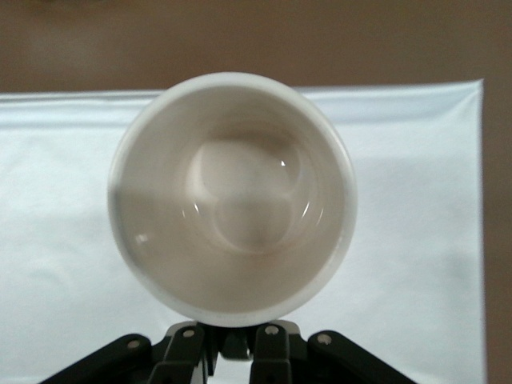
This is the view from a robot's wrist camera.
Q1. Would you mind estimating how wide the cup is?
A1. 0.115 m.

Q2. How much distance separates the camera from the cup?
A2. 0.192 m.

